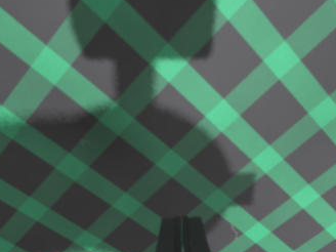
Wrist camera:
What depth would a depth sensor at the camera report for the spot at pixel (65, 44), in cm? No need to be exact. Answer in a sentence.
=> It's about 11 cm away.
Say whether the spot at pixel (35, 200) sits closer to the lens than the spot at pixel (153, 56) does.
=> no
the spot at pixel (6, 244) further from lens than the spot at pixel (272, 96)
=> yes
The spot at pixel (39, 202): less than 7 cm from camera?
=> no
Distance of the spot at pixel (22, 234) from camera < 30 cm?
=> yes
